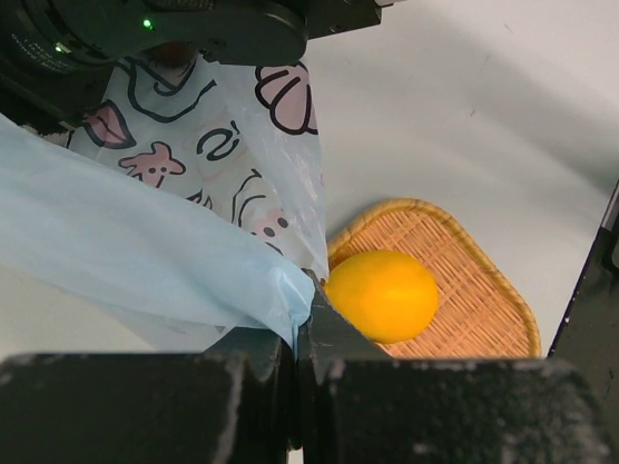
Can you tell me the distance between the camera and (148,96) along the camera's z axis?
1.026 feet

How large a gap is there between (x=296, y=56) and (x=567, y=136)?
0.372 meters

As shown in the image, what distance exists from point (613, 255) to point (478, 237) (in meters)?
0.134

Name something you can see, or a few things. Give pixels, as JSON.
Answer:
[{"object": "plastic bag", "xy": [109, 237]}]

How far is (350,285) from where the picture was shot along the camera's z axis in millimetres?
295

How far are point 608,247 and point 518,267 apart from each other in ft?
0.321

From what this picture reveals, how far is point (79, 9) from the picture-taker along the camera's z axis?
0.175 m

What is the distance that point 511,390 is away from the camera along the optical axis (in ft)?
0.110

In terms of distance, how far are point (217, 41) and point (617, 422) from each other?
1.483 ft

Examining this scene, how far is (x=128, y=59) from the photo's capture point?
31.6 centimetres

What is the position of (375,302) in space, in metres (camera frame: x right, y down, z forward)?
(0.044, 0.046, 0.290)

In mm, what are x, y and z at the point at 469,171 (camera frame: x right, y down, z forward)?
(145, -55, 397)

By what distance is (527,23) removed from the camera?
17.21 inches

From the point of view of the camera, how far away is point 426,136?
1.291 feet

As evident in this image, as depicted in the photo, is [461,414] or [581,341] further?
[581,341]

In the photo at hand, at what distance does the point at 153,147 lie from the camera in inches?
12.34

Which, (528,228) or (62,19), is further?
(528,228)

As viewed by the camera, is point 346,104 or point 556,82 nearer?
point 346,104
